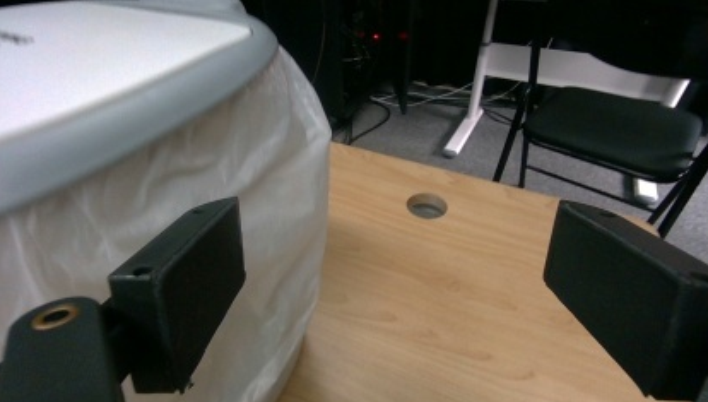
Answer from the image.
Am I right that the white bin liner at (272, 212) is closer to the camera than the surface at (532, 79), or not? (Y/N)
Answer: Y
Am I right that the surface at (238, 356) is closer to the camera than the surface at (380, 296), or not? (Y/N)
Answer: Y
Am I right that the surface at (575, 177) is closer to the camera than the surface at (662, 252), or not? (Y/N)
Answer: N
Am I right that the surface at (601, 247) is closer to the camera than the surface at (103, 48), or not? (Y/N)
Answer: Y
